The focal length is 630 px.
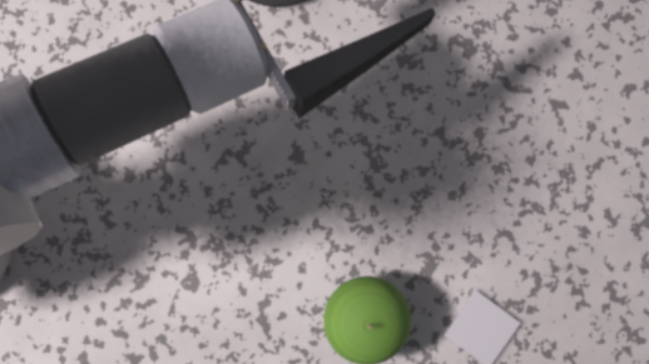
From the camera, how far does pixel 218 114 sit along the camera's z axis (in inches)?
22.10

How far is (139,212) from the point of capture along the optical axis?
0.56 metres

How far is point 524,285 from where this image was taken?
0.54 meters

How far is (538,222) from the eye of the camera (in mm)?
546

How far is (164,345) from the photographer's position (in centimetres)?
54.5

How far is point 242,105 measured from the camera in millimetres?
562

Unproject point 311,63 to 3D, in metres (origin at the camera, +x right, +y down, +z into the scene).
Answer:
(-0.008, -0.072, 0.386)

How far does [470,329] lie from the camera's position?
1.752 ft

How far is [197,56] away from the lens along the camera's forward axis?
364 millimetres

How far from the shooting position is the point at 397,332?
483 millimetres
